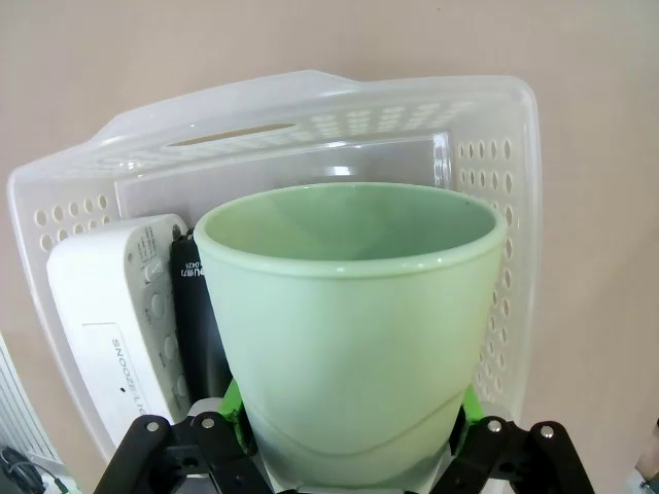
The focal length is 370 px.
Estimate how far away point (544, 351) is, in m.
0.204
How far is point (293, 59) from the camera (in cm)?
17.2
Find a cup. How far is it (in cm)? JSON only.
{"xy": [351, 288], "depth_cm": 6.0}
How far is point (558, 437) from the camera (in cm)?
8.3
